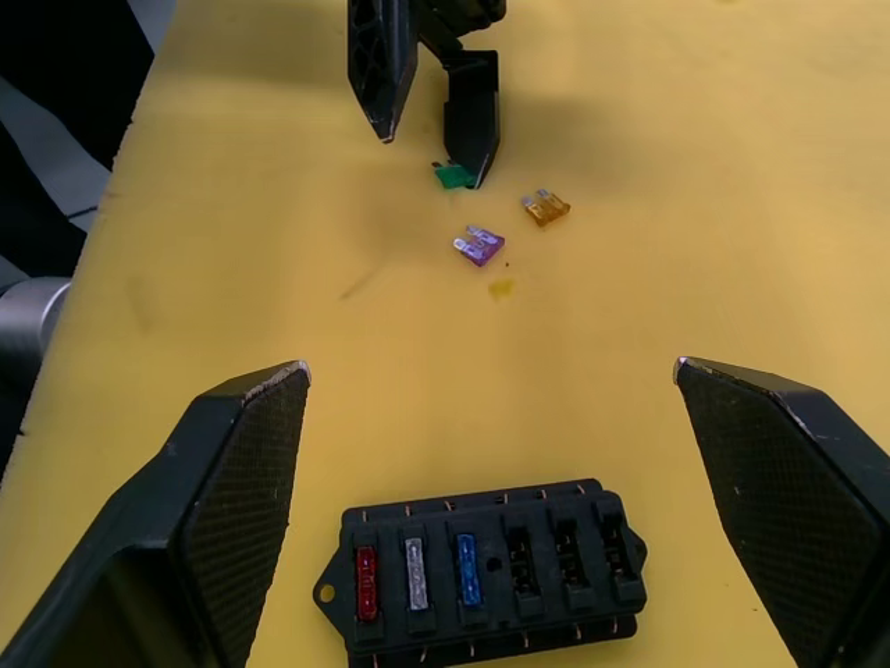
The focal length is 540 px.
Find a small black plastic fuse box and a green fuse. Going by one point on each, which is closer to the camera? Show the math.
Small black plastic fuse box: at (449, 581), depth ≈ 15.8 cm
Green fuse: at (452, 174), depth ≈ 26.3 cm
Comparison: 15.8 < 26.3
Closer: small black plastic fuse box
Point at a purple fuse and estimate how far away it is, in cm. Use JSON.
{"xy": [480, 247], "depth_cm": 24.4}
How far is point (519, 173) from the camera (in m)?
0.271
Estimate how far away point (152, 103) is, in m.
0.275
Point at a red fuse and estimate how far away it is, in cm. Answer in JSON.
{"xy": [366, 557], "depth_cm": 15.7}
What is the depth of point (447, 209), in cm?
25.6
